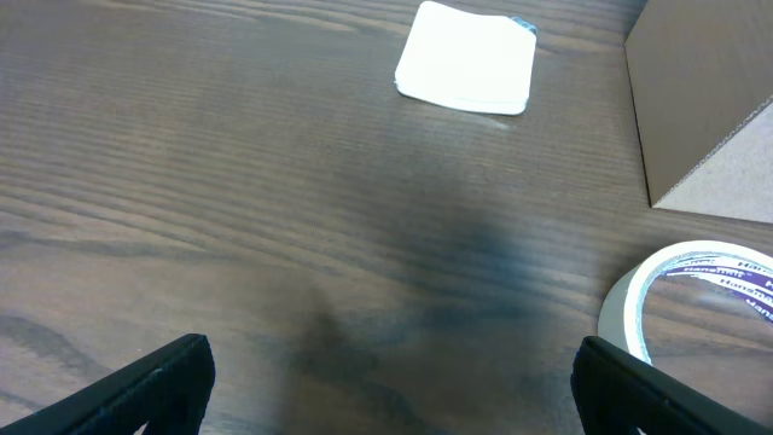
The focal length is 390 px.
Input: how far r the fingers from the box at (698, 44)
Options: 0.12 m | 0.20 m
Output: 0.20 m
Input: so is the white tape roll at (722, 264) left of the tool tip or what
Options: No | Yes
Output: No
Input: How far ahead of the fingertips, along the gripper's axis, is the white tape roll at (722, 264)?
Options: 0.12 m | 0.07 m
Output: 0.07 m
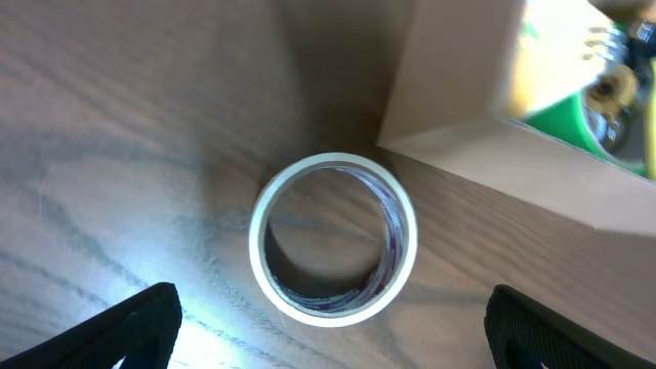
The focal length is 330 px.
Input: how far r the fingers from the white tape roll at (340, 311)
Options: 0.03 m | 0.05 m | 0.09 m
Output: 0.09 m
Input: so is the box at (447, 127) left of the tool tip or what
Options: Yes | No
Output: No
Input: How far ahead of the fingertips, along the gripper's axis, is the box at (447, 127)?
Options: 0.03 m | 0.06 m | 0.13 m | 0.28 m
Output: 0.06 m
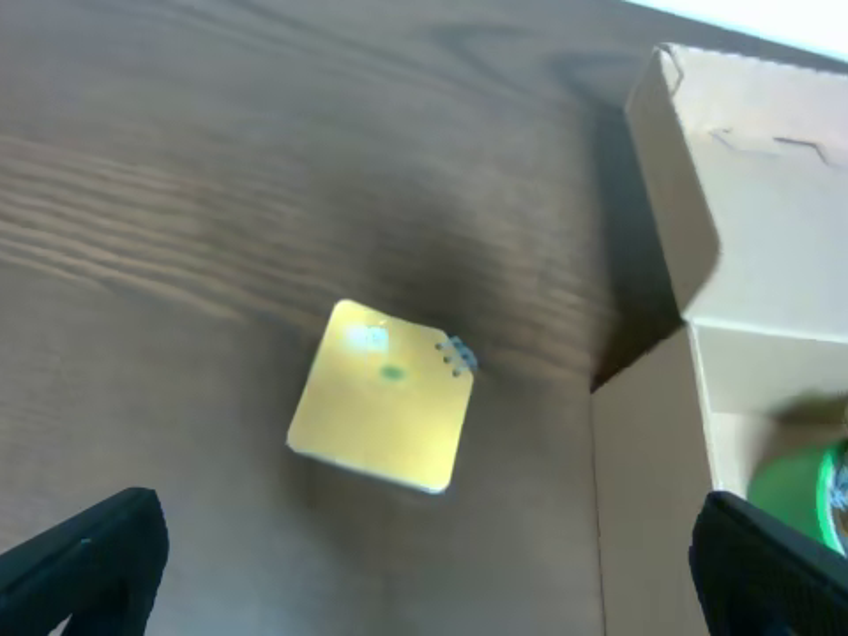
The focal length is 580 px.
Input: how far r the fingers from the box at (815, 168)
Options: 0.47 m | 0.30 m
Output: 0.30 m
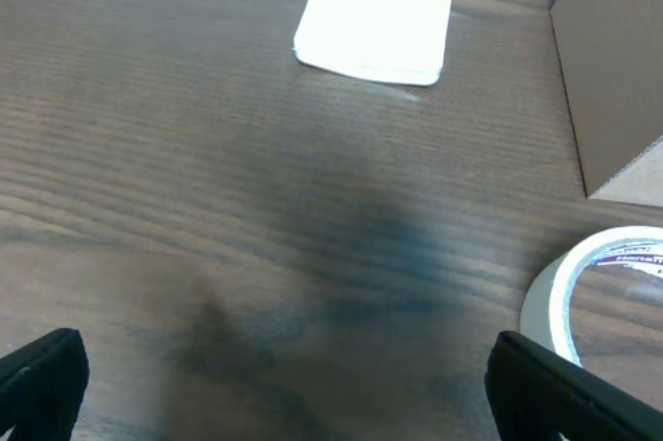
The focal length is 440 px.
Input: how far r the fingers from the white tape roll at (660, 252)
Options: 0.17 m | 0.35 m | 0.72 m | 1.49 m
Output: 0.17 m
